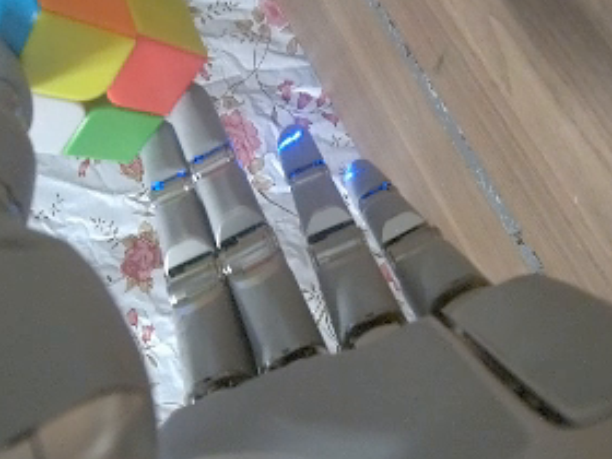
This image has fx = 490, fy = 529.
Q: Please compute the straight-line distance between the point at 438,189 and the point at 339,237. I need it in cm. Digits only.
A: 30.5
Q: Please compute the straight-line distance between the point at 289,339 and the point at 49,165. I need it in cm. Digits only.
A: 62.1
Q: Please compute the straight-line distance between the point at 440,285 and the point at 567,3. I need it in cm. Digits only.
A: 14.5
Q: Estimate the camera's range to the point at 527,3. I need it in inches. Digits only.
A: 8.4
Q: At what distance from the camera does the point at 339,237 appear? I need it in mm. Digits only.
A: 126
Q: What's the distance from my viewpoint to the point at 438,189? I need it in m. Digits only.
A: 0.412
